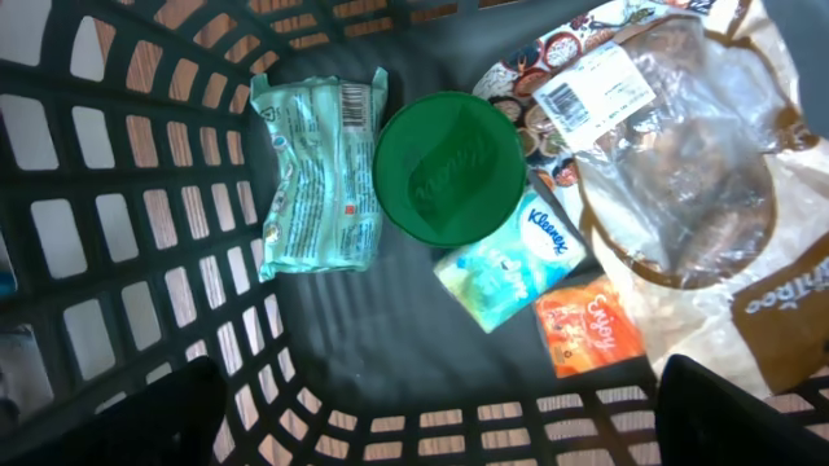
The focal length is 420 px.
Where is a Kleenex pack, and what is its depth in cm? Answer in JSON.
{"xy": [499, 272], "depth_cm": 23.8}
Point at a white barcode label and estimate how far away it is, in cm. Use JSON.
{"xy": [588, 99], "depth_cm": 22.0}
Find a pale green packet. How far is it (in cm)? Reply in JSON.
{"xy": [320, 111], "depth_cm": 23.5}
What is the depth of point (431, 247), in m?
0.269
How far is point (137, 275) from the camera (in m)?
0.165
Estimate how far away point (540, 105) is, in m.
0.224
